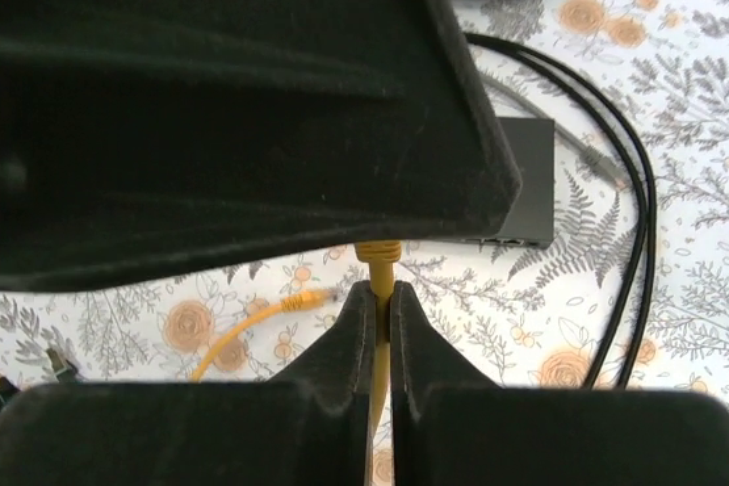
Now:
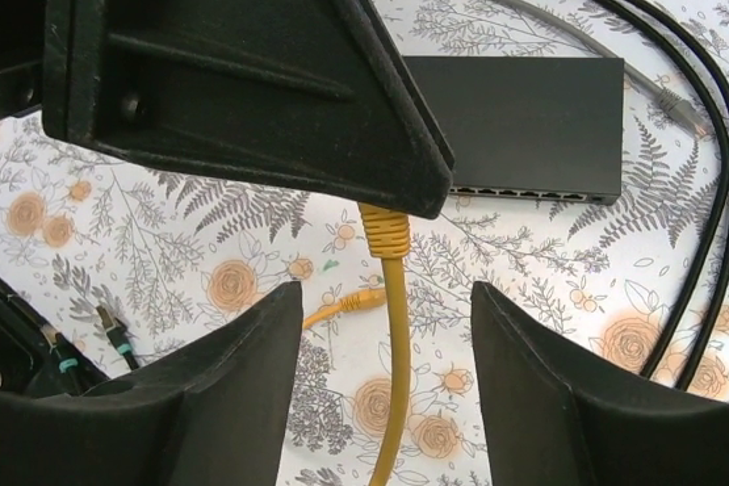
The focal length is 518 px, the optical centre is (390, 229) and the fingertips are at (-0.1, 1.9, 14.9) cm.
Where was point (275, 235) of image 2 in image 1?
[232, 277]
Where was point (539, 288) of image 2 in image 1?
[482, 325]
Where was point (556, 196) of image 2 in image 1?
[496, 241]
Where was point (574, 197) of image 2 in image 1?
[513, 242]
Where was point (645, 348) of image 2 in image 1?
[578, 379]
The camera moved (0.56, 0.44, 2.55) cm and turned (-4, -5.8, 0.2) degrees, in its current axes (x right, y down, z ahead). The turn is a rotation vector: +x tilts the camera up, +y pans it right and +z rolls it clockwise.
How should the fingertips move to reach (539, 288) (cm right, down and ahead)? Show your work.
Same point in image 1: (482, 325)
Lens distortion: small
With the camera's turn undone = (482, 325) rotated by (4, 5.8, -0.2) degrees = (536, 289)
Shift in x = 536 - 539 = -3 px, too small to triangulate
Depth by eye ≈ 35.3 cm
Right of the camera = (x - centre x) · depth / focal length = (539 - 390) · 35.3 / 518 = 10.2 cm
Down from the camera = (y - centre y) · depth / focal length = (288 - 229) · 35.3 / 518 = 4.0 cm
Offset = (right, down, depth) - fingertips = (10.2, 4.0, 35.3) - (-0.1, 1.9, 14.9) = (10.3, 2.1, 20.4) cm
Is that point where the fingertips would close? no
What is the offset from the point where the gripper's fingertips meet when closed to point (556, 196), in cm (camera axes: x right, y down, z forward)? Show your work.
Same point in image 1: (496, 241)
Lens distortion: small
With the camera's turn undone = (496, 241) rotated by (4, 5.8, -0.2) degrees = (552, 204)
Shift in y = 204 - 196 = 8 px, too small to triangulate
Depth by eye ≈ 35.2 cm
Right of the camera = (x - centre x) · depth / focal length = (556 - 390) · 35.2 / 518 = 11.3 cm
Down from the camera = (y - centre y) · depth / focal length = (196 - 229) · 35.2 / 518 = -2.2 cm
Offset = (right, down, depth) - fingertips = (11.3, -2.2, 35.2) - (-0.1, 1.9, 14.9) = (11.4, -4.1, 20.3) cm
Is that point where the fingertips would close? no
